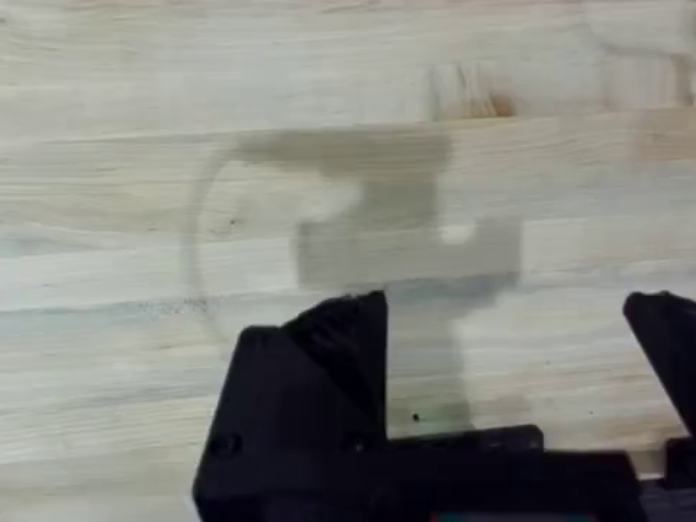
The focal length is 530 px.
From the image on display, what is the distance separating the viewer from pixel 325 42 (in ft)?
1.463

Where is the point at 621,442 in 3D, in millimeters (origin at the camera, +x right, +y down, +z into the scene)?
(269, 179, 499)

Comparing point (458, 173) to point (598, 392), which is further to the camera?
point (598, 392)

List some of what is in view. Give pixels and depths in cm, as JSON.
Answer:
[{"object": "tabletop", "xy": [100, 131], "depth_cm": 45.5}]

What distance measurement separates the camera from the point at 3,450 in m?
0.493

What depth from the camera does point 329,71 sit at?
449 mm

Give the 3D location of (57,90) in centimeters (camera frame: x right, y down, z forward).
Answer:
(-23.5, -13.9, 45.0)

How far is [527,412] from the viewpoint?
1.618ft

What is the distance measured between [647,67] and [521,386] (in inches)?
12.17

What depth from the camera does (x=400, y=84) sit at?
451 mm

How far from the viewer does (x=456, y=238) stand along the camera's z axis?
1.540ft

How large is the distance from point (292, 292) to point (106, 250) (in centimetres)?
16.1

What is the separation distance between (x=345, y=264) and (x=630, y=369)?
29.1 cm

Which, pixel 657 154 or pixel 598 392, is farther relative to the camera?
pixel 598 392

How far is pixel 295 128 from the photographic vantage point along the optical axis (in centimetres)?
45.5

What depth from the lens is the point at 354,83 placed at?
0.450m

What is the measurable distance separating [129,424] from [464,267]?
1.095 ft
